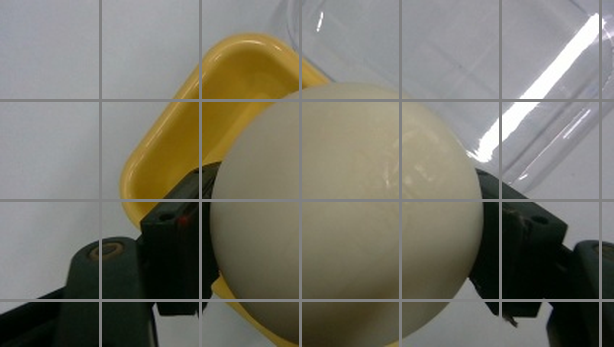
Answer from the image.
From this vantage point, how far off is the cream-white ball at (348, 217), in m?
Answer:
0.068
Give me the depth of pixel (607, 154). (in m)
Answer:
0.145
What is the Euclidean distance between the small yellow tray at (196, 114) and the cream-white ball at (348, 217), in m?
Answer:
0.093
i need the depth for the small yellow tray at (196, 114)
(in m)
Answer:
0.134
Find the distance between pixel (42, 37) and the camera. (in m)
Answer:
0.160
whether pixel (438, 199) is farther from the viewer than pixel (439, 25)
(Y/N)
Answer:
N.
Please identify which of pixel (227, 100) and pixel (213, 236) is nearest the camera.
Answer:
pixel (213, 236)
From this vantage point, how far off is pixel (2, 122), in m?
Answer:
0.167
